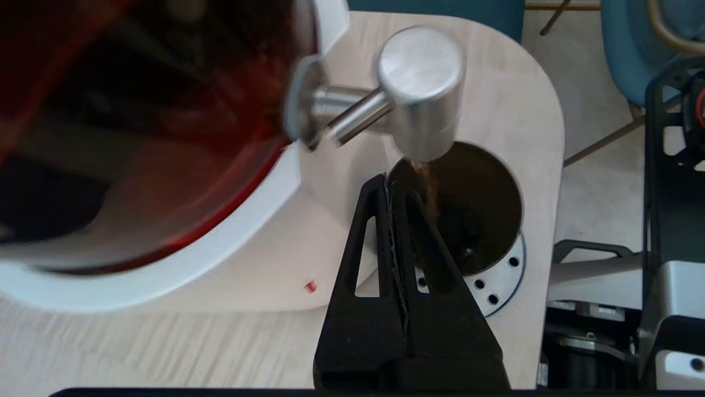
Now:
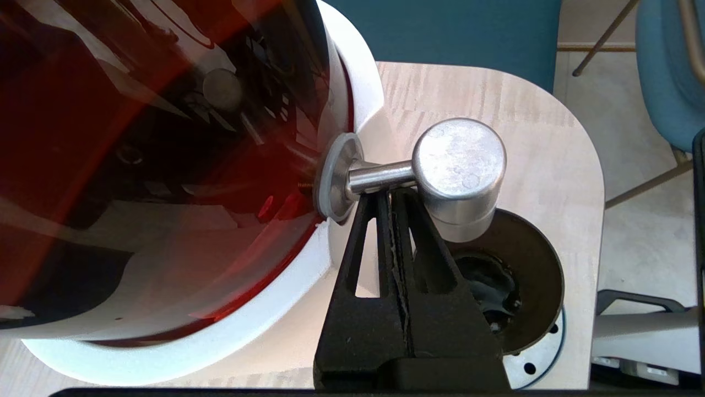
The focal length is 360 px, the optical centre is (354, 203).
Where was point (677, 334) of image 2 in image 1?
[626, 276]
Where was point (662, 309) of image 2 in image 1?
[614, 255]
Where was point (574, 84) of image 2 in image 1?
[541, 43]
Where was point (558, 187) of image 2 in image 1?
[522, 134]
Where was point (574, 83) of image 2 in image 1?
[541, 42]
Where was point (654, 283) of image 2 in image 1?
[608, 233]
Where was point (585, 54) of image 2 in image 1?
[552, 12]
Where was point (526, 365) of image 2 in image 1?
[490, 296]
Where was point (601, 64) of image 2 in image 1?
[567, 24]
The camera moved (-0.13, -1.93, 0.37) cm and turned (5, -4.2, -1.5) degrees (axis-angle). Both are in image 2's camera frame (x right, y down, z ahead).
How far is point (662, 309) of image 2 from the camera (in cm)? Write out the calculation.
Same point in image 1: (614, 255)
Lens distortion: small
Corrected for the turn = (614, 255) rotated by (-5, 4.2, 1.5) degrees = (660, 299)
Shift in y = 299 − 309 = -10 px
Pixels from centre = 299 − 203 = 96 px
Depth = (focal length × move down − pixels from centre × move ahead) / shift = (360 × (-1.93) − 96 × 0.37) / (-10) = (-694.8 − 35.52) / (-10) = -730.32 / (-10) = 73.0 cm
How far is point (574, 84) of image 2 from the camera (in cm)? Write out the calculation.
Same point in image 1: (541, 43)
Lens distortion: small
Corrected for the turn = (541, 43) rotated by (-5, 4.2, 1.5) degrees = (573, 79)
Shift in y = 79 − 84 = -5 px, too small to triangulate
Depth ≈ 110.6 cm
